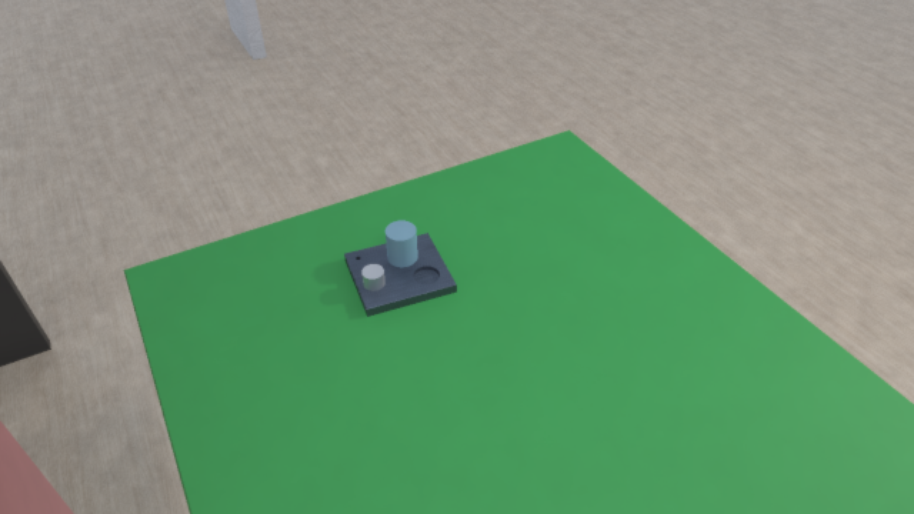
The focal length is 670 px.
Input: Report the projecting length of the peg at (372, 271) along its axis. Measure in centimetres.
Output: 2
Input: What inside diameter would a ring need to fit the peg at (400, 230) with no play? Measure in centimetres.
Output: 4
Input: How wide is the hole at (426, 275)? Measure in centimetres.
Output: 3
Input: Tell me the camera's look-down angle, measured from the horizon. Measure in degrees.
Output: 42
